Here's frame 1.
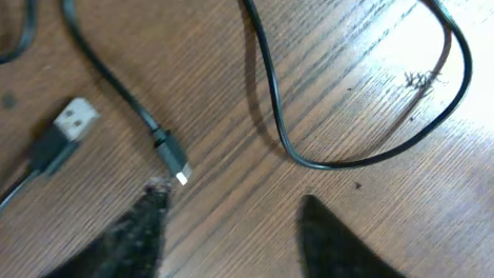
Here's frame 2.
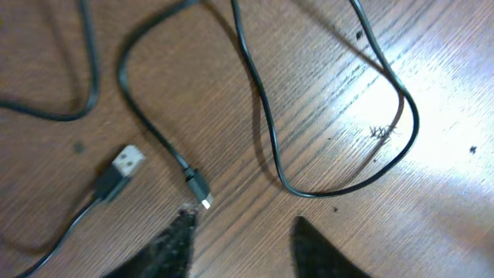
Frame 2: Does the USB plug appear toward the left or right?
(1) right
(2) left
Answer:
2
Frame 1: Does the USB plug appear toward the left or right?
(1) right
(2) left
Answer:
2
